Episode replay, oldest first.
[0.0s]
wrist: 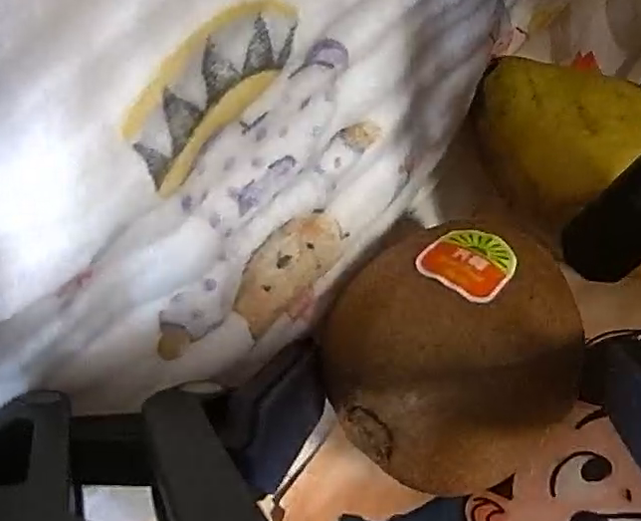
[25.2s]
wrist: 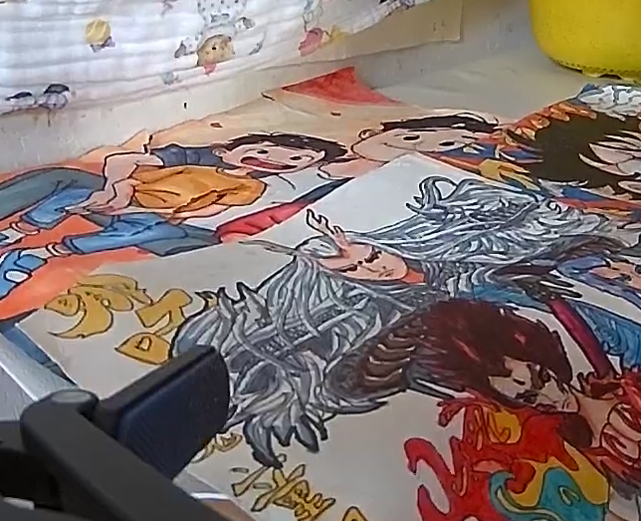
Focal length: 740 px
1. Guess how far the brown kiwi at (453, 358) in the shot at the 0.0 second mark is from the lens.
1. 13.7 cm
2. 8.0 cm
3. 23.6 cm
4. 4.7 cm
1. 13.7 cm
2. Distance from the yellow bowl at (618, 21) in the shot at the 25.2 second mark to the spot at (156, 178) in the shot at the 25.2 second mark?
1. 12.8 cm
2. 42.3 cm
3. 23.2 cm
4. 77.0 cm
2. 42.3 cm
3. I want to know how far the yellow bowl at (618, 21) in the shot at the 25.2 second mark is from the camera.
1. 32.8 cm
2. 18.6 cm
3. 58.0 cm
3. 58.0 cm
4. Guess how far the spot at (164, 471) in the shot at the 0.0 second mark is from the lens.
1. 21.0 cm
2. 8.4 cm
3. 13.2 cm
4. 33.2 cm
2. 8.4 cm
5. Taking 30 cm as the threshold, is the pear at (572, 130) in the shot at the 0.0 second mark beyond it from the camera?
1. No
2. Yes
1. No
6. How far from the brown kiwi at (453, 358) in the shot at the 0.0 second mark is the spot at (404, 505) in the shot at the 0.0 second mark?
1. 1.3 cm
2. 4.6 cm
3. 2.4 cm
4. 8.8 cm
2. 4.6 cm
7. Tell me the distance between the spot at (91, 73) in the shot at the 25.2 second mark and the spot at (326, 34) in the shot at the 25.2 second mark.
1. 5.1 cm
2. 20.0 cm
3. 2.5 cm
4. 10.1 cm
2. 20.0 cm
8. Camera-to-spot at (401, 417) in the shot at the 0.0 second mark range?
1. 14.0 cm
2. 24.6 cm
1. 14.0 cm
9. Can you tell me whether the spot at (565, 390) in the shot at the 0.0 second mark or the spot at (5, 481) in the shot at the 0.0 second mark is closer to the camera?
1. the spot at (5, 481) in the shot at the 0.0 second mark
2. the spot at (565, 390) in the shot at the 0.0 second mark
1. the spot at (5, 481) in the shot at the 0.0 second mark
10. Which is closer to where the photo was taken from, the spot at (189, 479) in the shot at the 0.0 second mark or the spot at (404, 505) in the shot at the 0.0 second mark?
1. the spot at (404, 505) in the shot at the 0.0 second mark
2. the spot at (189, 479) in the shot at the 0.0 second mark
2. the spot at (189, 479) in the shot at the 0.0 second mark
